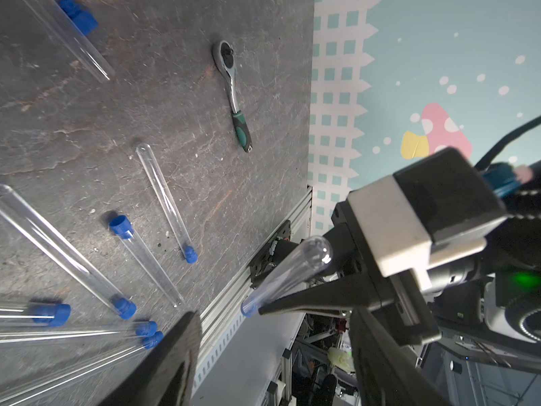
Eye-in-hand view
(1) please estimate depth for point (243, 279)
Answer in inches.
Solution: 19
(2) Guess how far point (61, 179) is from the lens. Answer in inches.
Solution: 7
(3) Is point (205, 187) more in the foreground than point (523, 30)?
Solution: yes
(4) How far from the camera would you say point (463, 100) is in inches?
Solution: 21
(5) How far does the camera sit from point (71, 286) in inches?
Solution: 8
